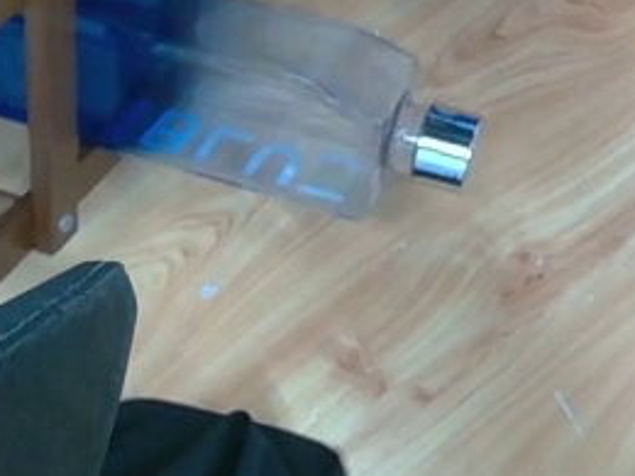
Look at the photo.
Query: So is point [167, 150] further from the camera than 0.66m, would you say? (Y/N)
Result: N
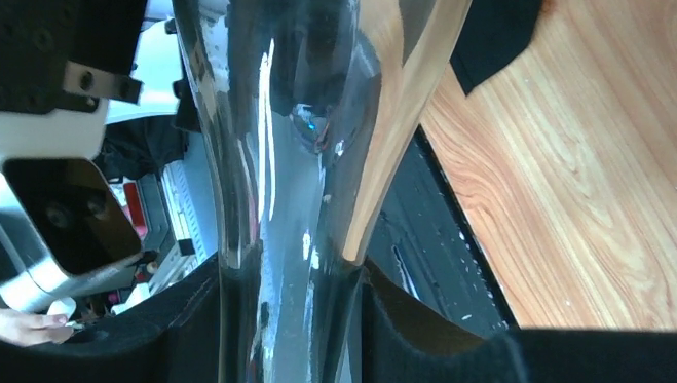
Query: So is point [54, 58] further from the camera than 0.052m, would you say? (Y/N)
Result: Y
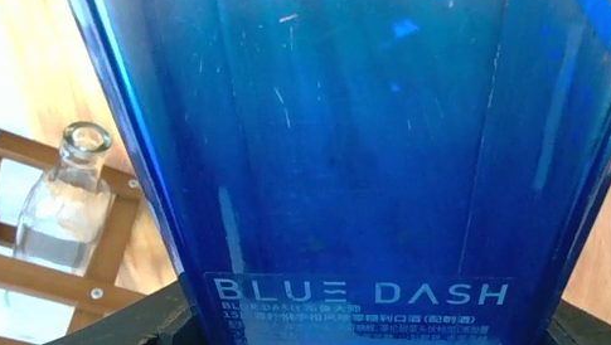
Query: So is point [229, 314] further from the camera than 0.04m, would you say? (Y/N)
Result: Y
